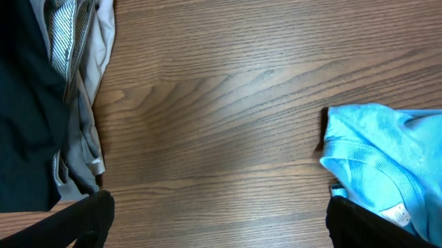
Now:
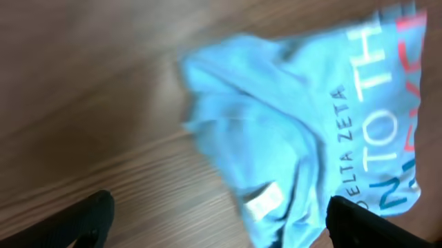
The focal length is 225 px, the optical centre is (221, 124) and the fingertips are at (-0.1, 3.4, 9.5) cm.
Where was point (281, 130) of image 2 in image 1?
[394, 177]
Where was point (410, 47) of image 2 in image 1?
out of view
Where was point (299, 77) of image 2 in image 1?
[418, 141]
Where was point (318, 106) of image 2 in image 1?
[430, 166]
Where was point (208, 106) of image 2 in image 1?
[340, 148]
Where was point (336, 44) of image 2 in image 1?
out of view
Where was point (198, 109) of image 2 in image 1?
[330, 148]
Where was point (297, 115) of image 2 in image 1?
[410, 168]
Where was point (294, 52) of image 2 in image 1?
[416, 122]
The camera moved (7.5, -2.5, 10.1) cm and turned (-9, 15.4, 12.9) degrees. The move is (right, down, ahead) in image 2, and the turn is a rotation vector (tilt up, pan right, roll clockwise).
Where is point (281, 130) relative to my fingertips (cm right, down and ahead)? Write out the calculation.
Same point in image 1: (394, 177)
Lens distortion: small, but the shift is too small to rely on once the turn is undone
Depth ≈ 20.5 cm
Right of the camera = (x - centre x) · depth / focal length = (281 - 221) · 20.5 / 225 = 5.5 cm
Down from the camera = (y - centre y) · depth / focal length = (130 - 124) · 20.5 / 225 = 0.5 cm
From the fingertips = (right, down, depth) - fingertips = (5.5, 0.5, 20.5) - (-0.1, 3.4, 9.5) = (5.6, -2.9, 11.0) cm
Between the fingers? no
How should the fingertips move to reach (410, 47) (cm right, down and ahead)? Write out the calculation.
Same point in image 1: out of view, so can't triangulate
Depth ≈ 20.8 cm
Right of the camera ≈ 17.7 cm
Down from the camera ≈ -7.2 cm
From the fingertips = (right, down, depth) - fingertips = (17.7, -7.2, 20.8) - (-0.1, 3.4, 9.5) = (17.8, -10.6, 11.3) cm
Between the fingers? no
